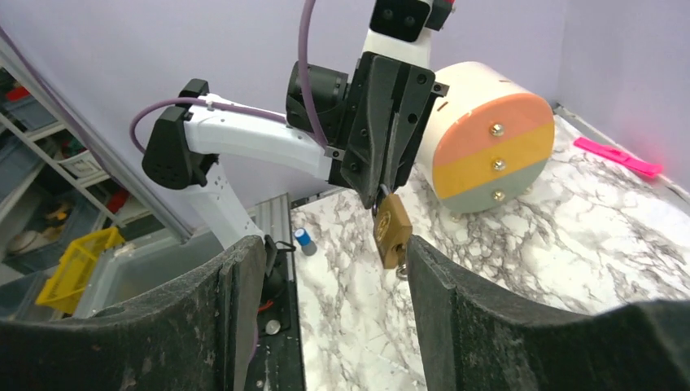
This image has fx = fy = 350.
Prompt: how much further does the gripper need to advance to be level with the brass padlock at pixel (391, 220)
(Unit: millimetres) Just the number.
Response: 44

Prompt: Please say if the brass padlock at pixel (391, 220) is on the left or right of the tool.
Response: right

